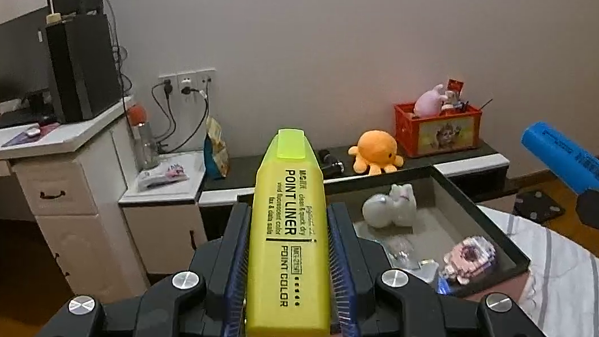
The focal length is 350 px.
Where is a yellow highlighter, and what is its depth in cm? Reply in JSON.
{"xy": [289, 298], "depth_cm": 8.4}
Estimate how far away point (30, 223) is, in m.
1.668
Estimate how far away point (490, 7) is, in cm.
132.9
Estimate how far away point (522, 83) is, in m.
1.437
